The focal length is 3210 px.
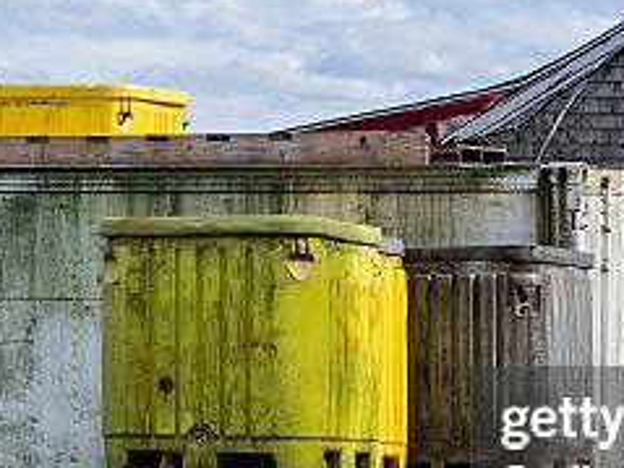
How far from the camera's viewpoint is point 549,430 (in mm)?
16750

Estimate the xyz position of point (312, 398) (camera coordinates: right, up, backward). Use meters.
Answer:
(0.00, -0.76, -14.86)

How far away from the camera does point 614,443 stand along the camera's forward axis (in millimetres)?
18777

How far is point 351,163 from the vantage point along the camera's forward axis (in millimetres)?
19395

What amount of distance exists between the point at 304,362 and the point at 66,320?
515 centimetres

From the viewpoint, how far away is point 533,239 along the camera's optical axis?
18.8 metres

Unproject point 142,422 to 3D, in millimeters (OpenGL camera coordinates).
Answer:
(-792, -878, -14972)

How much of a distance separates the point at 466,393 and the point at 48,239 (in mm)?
4237

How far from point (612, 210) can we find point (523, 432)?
113 inches

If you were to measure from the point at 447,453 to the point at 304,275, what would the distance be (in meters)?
1.86

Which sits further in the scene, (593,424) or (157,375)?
(593,424)

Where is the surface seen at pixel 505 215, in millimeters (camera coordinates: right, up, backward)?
(1142, 108, -18950)

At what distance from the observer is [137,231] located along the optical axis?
593 inches

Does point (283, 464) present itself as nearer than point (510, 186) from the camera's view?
Yes

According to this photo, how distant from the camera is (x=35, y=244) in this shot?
65.0ft

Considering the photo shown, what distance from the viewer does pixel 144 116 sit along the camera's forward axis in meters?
24.0

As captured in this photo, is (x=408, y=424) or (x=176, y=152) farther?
(x=176, y=152)

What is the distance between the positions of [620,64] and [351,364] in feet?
72.8

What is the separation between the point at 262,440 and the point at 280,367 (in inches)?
13.7

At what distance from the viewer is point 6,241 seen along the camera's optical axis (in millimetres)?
19837

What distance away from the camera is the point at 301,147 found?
19.6 meters
